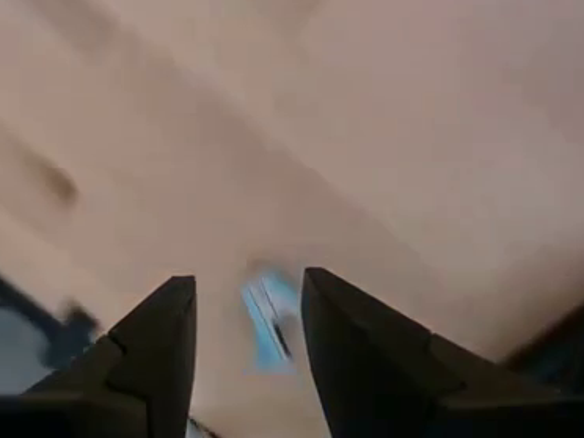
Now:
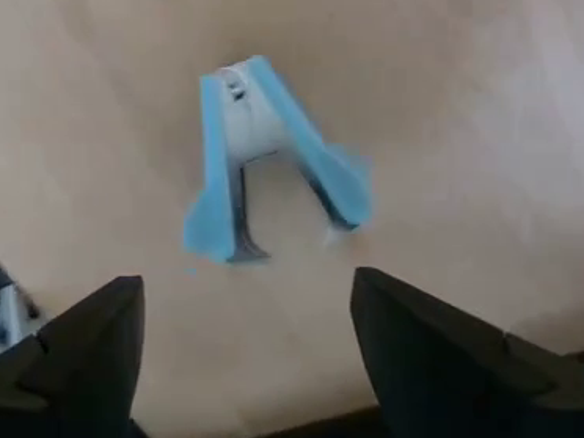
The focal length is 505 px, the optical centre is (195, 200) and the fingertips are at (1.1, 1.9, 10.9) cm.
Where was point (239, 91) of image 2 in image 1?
[260, 293]
